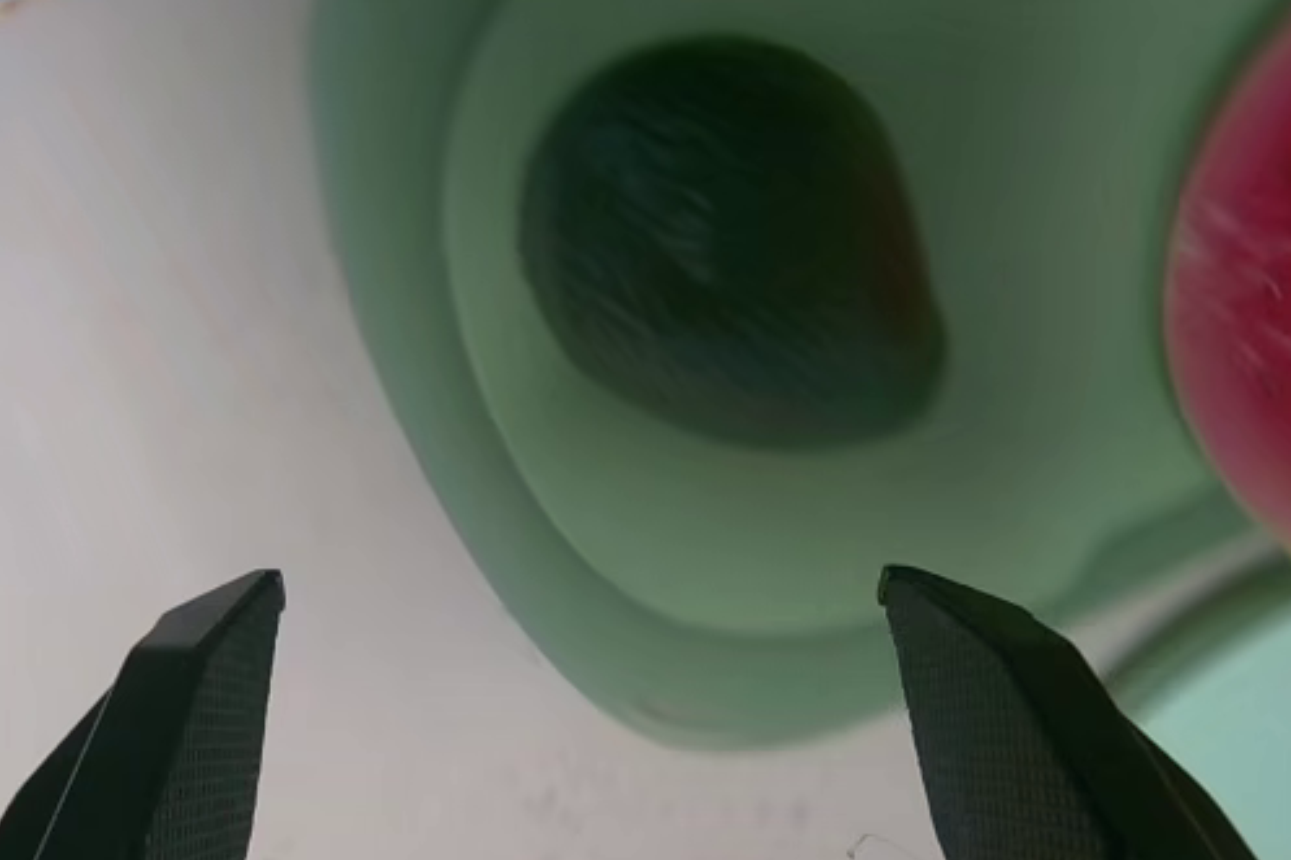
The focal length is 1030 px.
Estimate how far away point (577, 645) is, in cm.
22.7
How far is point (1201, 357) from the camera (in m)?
0.213
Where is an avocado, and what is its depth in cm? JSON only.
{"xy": [723, 242], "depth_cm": 19.7}
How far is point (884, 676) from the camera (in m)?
0.242
